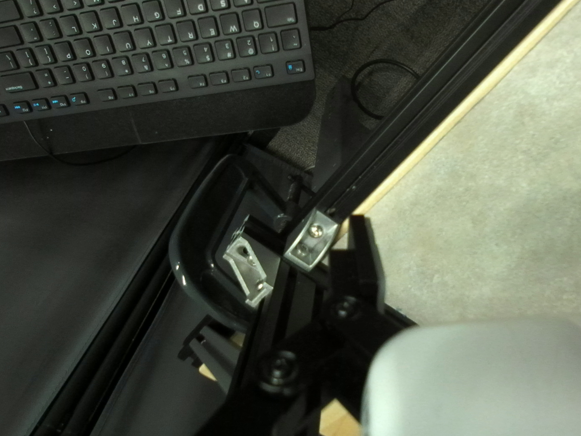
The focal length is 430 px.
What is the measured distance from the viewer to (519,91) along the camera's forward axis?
0.679ft

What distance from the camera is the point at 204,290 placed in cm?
27.4

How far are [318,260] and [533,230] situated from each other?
0.418 ft

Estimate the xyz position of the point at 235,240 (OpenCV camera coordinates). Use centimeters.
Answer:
(-3.2, 1.3, 25.5)

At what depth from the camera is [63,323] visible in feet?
1.88

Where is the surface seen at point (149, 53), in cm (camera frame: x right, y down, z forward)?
(-12.2, -14.2, 38.1)

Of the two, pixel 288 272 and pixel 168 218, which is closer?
pixel 288 272

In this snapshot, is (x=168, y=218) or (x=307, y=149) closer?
(x=168, y=218)

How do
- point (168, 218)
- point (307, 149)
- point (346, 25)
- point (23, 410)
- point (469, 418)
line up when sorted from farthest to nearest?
point (307, 149), point (346, 25), point (168, 218), point (23, 410), point (469, 418)

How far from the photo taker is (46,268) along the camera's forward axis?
24.42 inches

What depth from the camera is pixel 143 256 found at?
27.97 inches

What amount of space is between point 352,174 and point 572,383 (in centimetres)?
19.0

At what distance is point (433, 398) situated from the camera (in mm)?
68

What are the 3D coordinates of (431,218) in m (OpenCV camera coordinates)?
(0.083, 0.000, 0.251)

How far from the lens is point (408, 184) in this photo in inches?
9.50

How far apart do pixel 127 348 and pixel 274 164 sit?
2.294 ft

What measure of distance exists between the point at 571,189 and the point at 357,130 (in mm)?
639

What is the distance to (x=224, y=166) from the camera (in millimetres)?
368

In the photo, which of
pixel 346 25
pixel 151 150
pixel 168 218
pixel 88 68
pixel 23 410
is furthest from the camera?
pixel 346 25

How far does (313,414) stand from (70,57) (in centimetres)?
40.0

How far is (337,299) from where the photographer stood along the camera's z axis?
0.11m

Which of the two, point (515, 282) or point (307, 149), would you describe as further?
point (307, 149)

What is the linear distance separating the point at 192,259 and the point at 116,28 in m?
0.23
